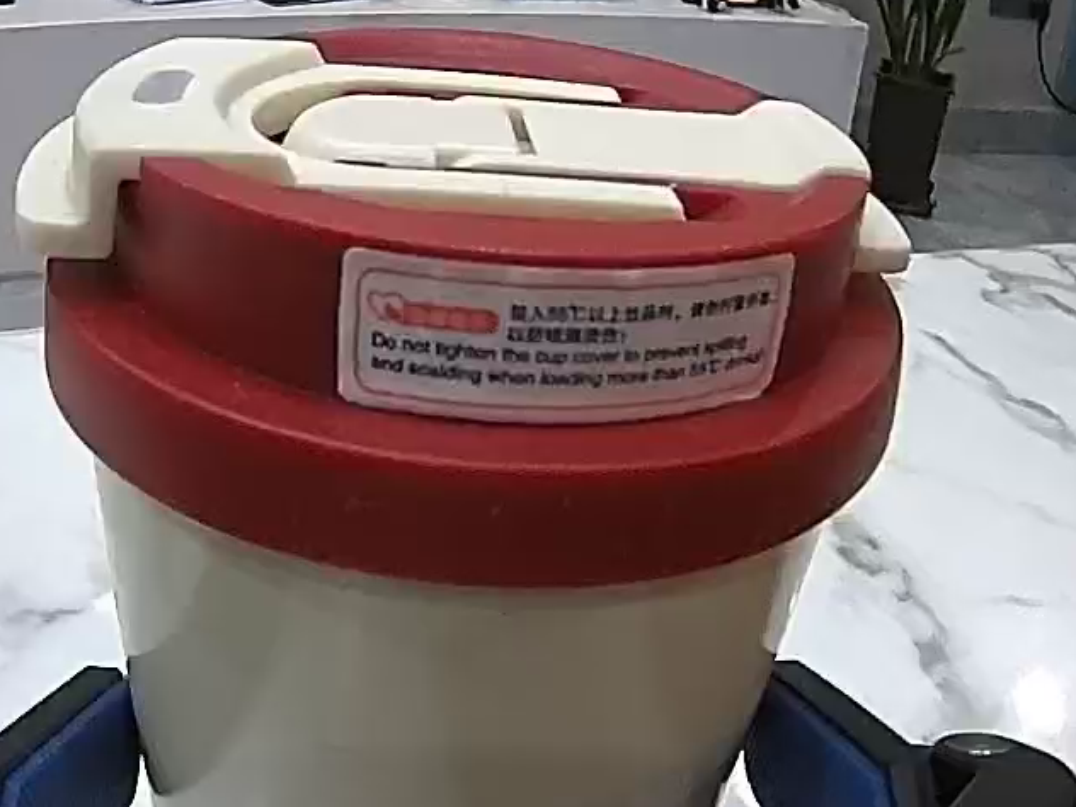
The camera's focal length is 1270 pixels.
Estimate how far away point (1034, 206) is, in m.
2.075
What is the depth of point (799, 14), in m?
1.771
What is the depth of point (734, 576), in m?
0.102
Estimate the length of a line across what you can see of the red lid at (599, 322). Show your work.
Physical size ≈ 7.2 cm
Opposite edges: (50, 267), (899, 352)
Apparent size = √((899 − 50)² + (352 − 267)²) = 853 px
